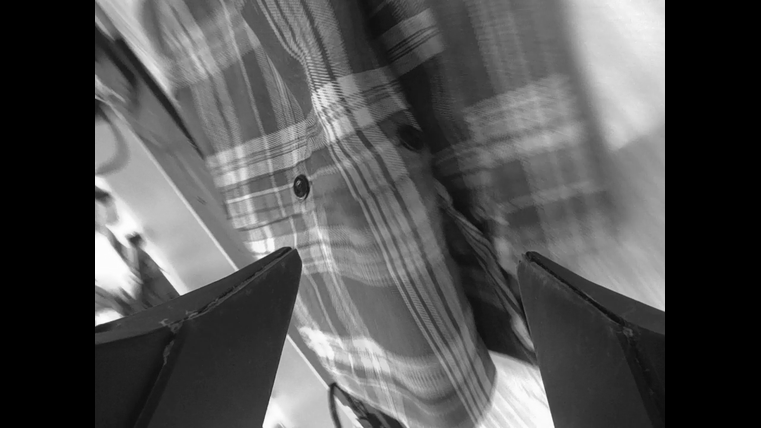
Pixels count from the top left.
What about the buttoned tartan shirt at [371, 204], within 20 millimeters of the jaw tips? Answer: No
